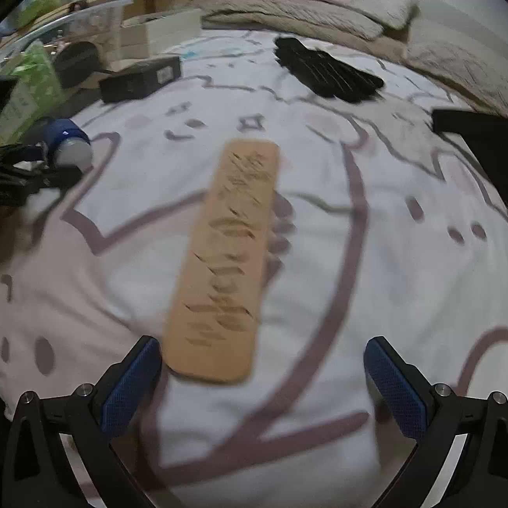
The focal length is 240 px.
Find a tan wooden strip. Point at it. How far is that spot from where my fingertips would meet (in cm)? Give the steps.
Where the fingertips would meet: at (266, 335), depth ≈ 12.9 cm
Tan wooden strip: at (223, 258), depth ≈ 13.0 cm
Ahead = object depth − fingertip depth = 13.0 − 12.9 = 0.1 cm
Right of the fingertips ≈ -2.3 cm
Down from the fingertips ≈ -4.2 cm
Distance = √(ahead² + right² + down²) = √(0.1² + (-2.3)² + (-4.2)²) = 4.8 cm
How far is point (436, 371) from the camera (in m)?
0.102
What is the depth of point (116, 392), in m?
0.062
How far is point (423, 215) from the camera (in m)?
0.158
